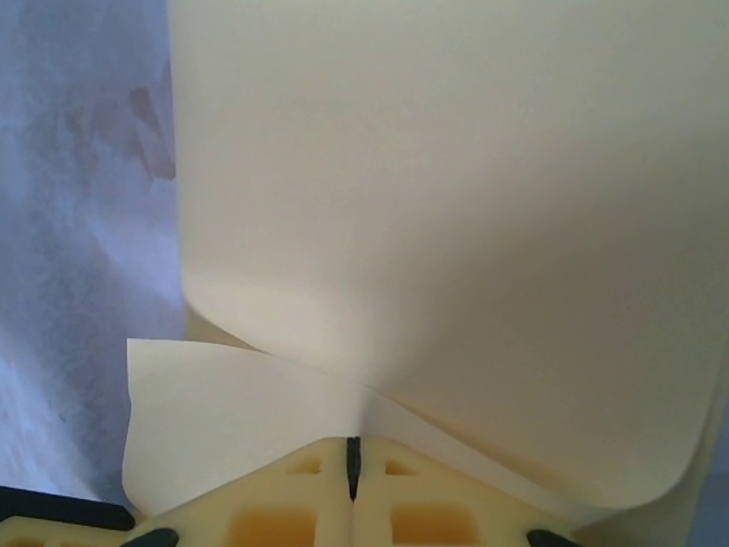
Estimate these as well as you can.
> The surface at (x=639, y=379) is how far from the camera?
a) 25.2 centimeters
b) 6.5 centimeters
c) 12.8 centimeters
b
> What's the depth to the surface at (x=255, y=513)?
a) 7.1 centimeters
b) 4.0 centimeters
a
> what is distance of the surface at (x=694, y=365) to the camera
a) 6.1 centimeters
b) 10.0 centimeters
a
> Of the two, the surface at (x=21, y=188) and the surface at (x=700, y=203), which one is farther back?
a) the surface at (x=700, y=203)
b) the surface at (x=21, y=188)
b
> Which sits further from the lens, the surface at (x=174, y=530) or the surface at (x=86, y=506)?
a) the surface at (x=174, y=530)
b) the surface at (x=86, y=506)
b
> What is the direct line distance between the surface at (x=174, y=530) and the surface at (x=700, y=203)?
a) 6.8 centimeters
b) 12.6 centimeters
a
